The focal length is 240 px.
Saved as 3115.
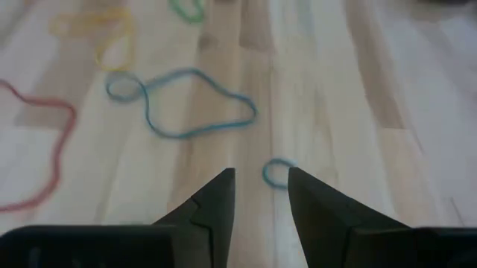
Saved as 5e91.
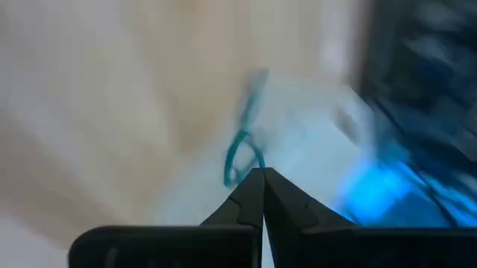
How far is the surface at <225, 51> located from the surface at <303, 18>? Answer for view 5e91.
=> It comes to 84 mm.
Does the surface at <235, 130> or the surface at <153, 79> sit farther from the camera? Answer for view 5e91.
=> Probably the surface at <235, 130>.
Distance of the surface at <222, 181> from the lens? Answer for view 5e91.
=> The surface at <222, 181> sits about 246 mm away.
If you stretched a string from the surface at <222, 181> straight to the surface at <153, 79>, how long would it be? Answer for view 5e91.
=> It's about 128 mm.
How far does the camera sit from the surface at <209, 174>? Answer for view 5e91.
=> Depth: 230 mm.
